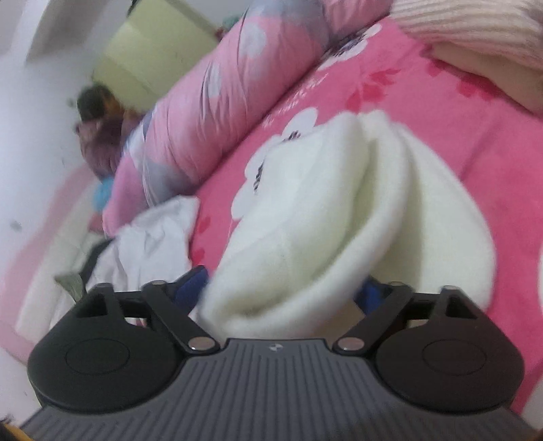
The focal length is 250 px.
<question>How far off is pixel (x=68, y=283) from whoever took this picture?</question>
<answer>roughly 85.4 centimetres</answer>
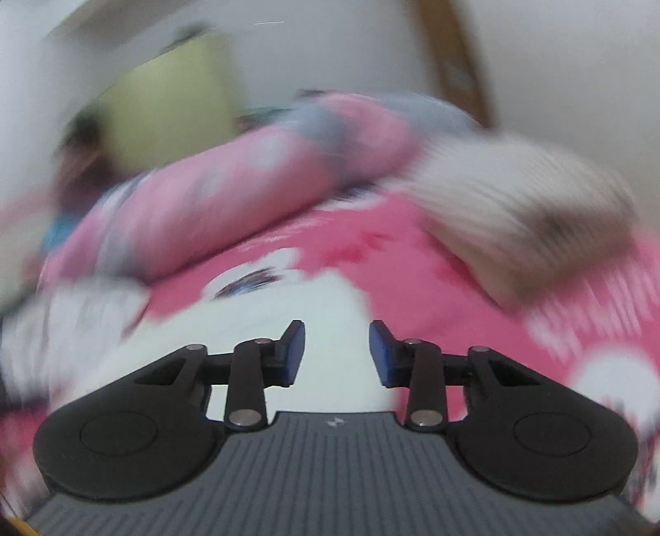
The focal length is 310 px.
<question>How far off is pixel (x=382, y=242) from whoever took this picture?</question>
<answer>roughly 51.8 centimetres</answer>
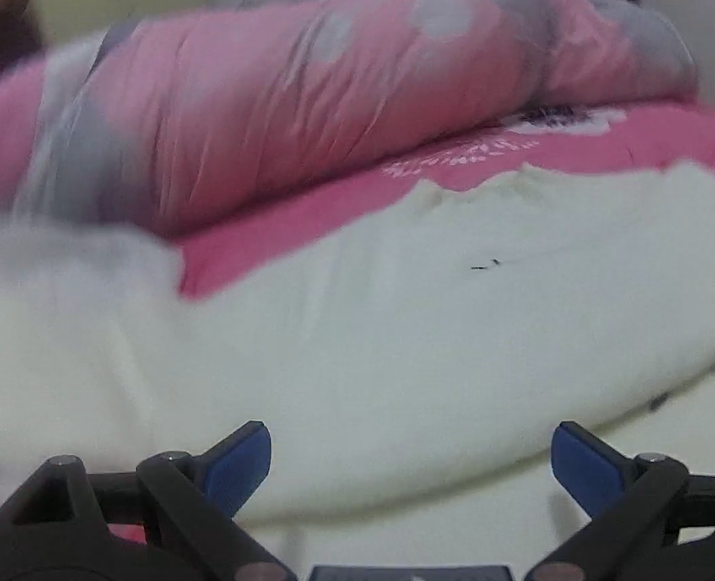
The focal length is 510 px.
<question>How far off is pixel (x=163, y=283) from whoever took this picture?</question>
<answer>roughly 39.9 centimetres</answer>
